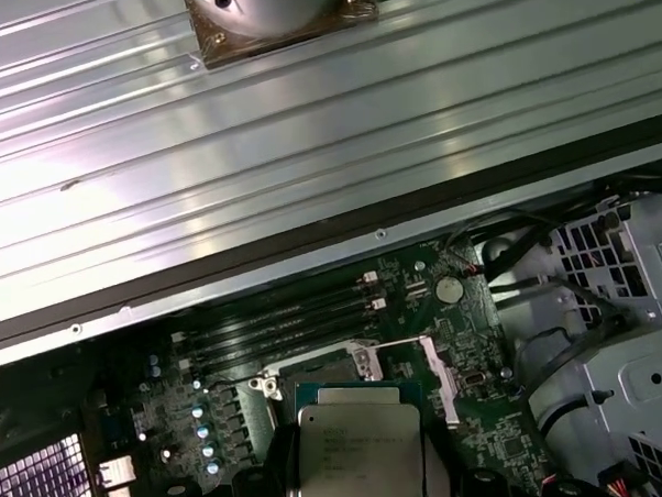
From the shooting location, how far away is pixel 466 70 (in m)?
0.381

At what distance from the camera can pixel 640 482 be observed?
0.274m

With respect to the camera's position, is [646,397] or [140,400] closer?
[646,397]

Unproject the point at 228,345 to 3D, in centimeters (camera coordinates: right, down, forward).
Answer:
(-7.8, 7.4, 32.7)

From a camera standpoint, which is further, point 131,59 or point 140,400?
point 131,59

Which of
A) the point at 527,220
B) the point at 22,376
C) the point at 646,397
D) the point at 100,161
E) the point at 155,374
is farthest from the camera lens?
the point at 100,161

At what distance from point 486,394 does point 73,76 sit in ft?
1.446

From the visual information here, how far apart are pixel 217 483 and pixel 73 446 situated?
102mm

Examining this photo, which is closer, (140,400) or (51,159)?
(140,400)

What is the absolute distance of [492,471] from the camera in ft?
0.370

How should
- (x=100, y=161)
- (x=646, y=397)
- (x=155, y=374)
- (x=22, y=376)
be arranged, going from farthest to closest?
(x=100, y=161) → (x=155, y=374) → (x=646, y=397) → (x=22, y=376)

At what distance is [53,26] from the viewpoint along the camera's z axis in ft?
1.304

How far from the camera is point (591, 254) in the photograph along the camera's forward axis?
0.976 ft

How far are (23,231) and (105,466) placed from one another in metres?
0.217

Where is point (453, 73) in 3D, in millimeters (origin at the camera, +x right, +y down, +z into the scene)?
(107, -153, 381)

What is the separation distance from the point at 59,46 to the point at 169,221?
0.197 m

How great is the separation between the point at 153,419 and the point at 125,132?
0.801ft

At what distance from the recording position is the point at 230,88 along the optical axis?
1.264 feet

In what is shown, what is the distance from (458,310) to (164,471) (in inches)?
9.82

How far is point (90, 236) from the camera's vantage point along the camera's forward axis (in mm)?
373

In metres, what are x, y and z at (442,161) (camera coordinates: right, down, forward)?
(0.095, -0.074, 0.373)

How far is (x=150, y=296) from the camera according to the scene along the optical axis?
185 millimetres

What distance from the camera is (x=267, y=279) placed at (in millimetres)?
186
